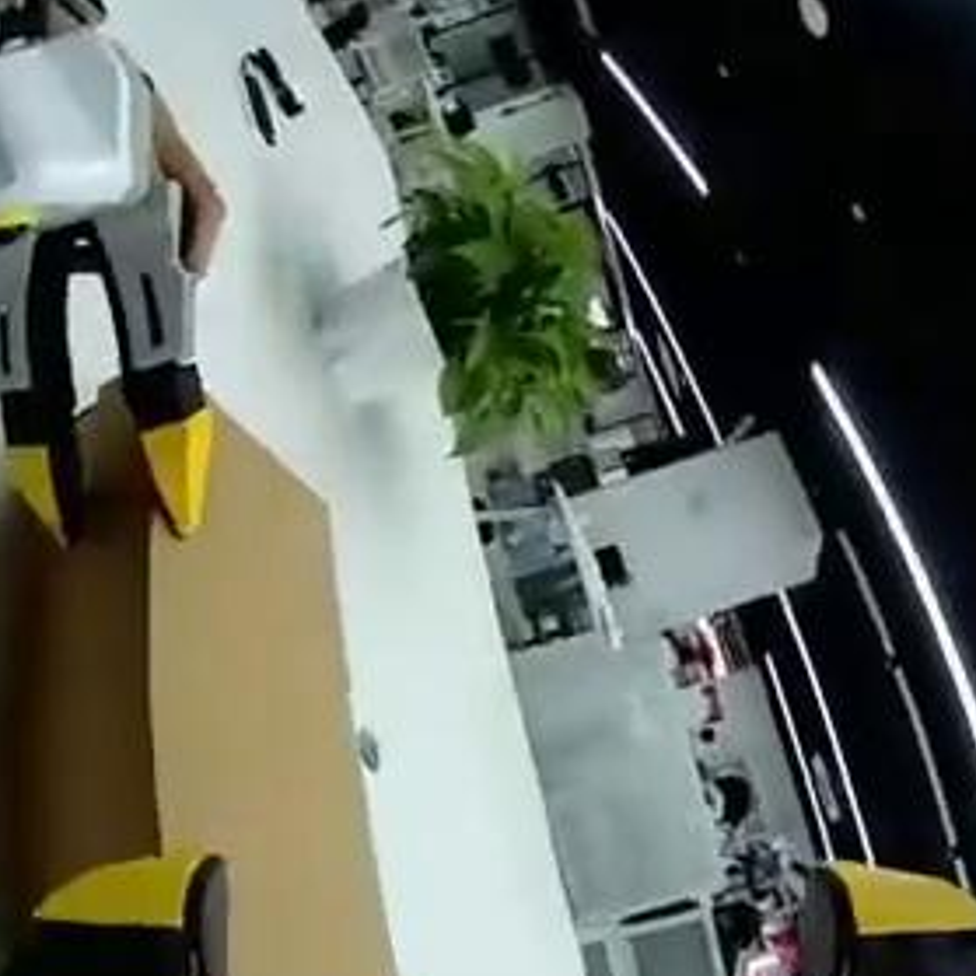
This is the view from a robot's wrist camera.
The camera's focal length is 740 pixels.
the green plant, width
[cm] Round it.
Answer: 18 cm
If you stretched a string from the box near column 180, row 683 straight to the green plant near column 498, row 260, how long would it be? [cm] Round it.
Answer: 57 cm
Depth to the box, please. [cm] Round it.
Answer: 24 cm
